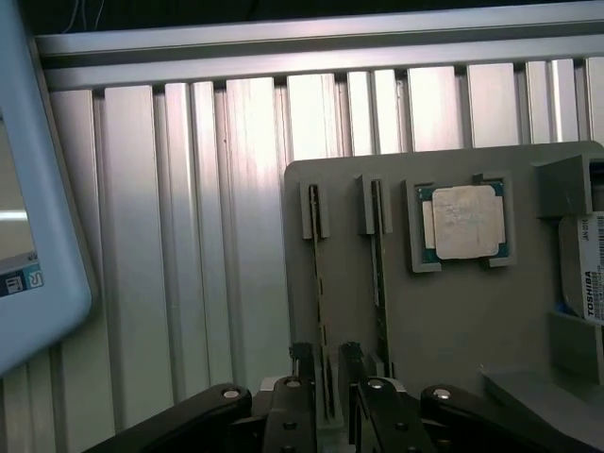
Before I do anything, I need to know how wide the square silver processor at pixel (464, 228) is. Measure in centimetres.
approximately 4.8 centimetres

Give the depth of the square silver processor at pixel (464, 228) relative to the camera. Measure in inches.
approximately 8.7 inches

